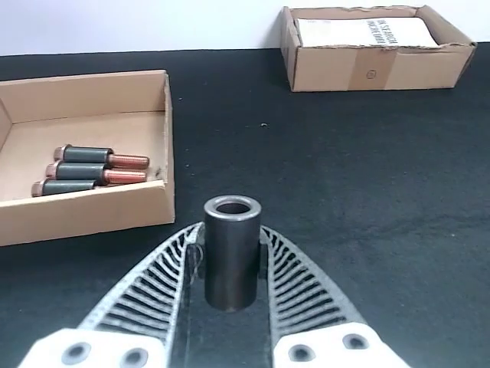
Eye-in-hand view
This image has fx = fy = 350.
What's the camera's distance to the dark sleeve in inches? Roughly is fine. Answer in JSON. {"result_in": 5}
Say which is nearer to the lens: the small box seen at 375,54 or the cardboard box seen at 92,207. Answer in JSON. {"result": "cardboard box"}
